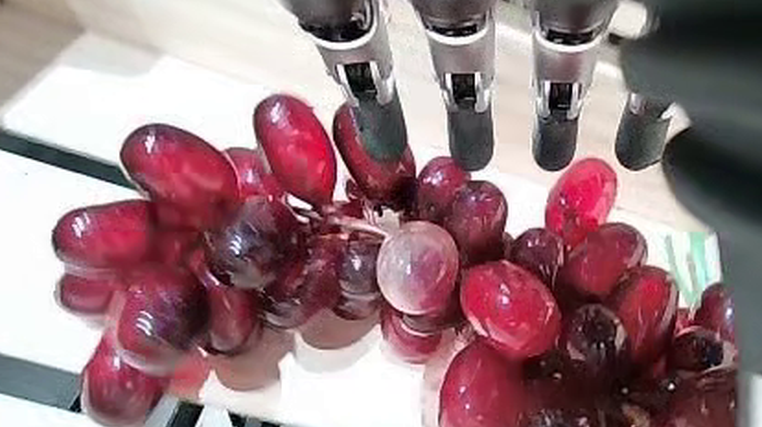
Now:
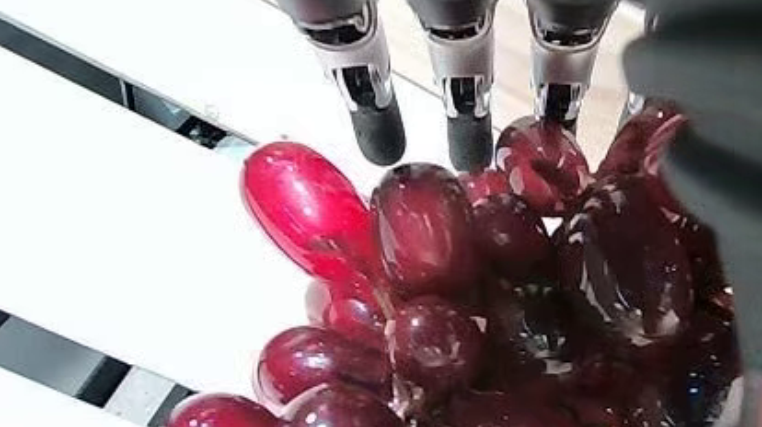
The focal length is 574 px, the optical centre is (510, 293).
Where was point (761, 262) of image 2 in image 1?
on the gripper
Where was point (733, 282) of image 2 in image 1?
on the gripper
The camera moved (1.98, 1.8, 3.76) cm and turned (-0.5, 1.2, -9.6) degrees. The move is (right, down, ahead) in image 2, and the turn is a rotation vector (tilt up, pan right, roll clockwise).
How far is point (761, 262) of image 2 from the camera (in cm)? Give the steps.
In image 1: it moves with the camera, so can't triangulate
Depth ≈ 5.6 cm
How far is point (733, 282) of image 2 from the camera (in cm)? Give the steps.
In image 1: it moves with the camera, so can't triangulate
Depth ≈ 6.2 cm
